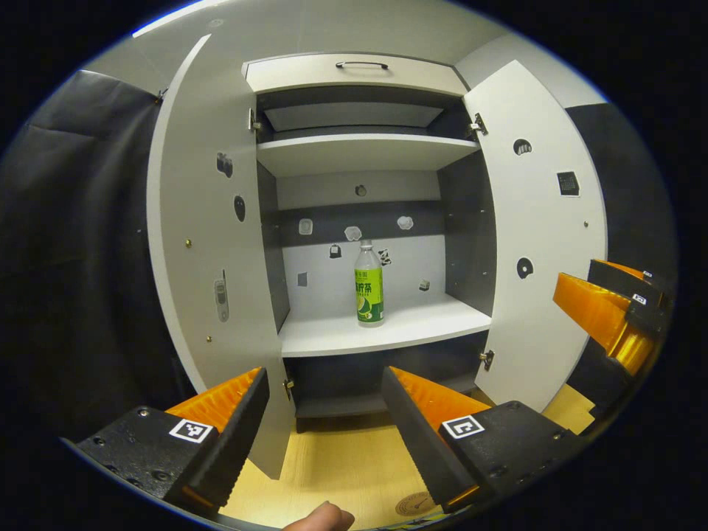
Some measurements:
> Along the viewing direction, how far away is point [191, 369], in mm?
139 millimetres
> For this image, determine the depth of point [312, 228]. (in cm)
65.5 centimetres
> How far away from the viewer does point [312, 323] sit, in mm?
557 millimetres
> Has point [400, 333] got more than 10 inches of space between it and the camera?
yes
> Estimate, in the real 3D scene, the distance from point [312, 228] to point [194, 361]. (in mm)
555 millimetres
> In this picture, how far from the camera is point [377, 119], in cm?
57.5 centimetres
